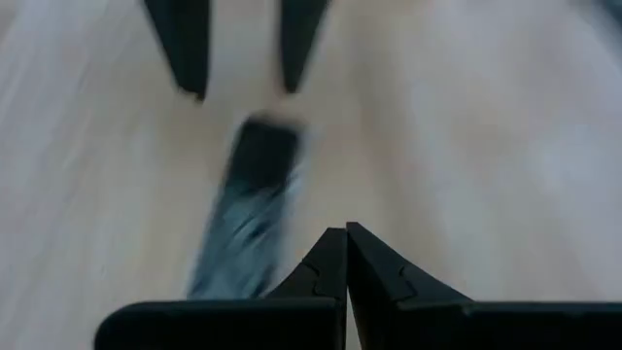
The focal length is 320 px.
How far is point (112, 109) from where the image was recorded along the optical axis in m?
0.157

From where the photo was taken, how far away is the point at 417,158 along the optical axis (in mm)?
156

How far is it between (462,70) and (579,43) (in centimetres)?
10.6

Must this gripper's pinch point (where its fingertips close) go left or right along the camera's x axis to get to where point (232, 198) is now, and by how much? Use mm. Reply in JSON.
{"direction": "left", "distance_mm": 45}

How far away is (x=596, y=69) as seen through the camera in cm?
20.9

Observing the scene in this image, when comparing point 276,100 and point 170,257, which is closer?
point 170,257

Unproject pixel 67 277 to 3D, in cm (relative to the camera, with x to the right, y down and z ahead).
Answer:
(-9.1, 3.6, 11.5)

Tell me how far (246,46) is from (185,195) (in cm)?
10.7

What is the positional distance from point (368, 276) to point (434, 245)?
0.219 feet

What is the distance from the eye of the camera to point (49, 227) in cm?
12.3

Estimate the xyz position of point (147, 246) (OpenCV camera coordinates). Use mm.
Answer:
(-65, 26, 121)

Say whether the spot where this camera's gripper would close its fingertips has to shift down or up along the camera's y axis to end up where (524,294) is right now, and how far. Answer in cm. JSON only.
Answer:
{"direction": "down", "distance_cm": 2.7}

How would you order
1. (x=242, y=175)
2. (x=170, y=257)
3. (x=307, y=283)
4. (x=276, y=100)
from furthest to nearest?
(x=276, y=100), (x=242, y=175), (x=170, y=257), (x=307, y=283)

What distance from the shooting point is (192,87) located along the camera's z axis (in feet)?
0.406

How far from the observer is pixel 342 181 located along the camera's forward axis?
145mm

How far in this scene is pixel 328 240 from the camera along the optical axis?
8.9 cm

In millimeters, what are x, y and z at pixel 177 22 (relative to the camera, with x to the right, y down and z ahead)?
(-51, -58, 116)

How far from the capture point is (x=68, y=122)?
151mm

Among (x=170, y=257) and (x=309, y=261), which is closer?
(x=309, y=261)

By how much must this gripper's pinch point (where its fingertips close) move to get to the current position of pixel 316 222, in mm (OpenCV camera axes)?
(-9, -1, 22)

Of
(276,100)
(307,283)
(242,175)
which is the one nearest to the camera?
(307,283)

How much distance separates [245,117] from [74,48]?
11.2 cm

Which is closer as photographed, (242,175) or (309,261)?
(309,261)

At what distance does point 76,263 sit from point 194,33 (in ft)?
0.329

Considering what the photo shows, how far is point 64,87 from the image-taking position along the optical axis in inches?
6.38

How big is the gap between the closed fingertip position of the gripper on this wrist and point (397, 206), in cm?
4.2

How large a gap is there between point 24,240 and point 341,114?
147 mm
